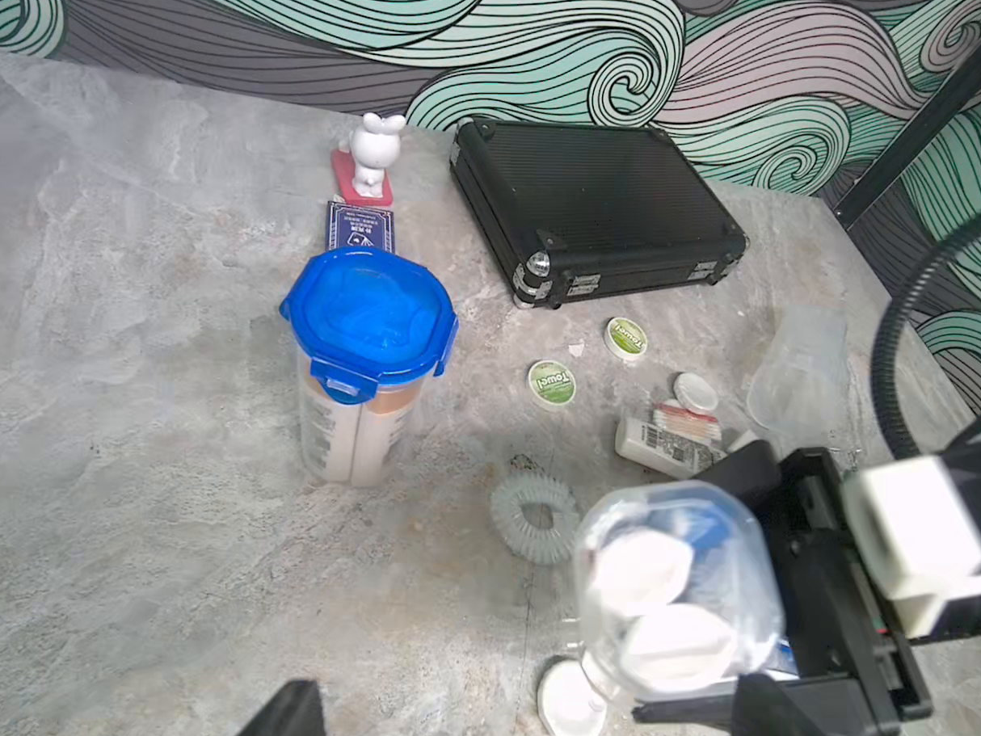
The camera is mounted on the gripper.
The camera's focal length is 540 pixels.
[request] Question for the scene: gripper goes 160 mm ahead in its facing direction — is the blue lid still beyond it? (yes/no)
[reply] yes
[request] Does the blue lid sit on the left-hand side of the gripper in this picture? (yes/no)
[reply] yes
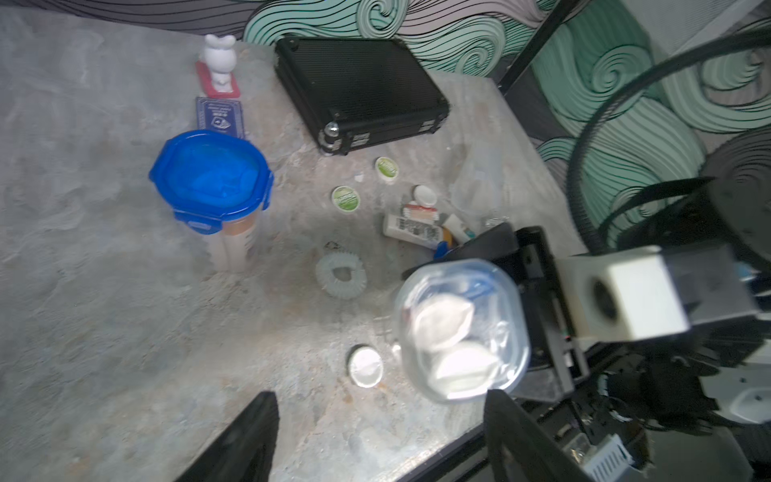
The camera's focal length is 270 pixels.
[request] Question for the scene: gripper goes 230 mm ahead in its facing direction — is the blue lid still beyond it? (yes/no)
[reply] no
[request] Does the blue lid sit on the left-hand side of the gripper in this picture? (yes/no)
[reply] yes
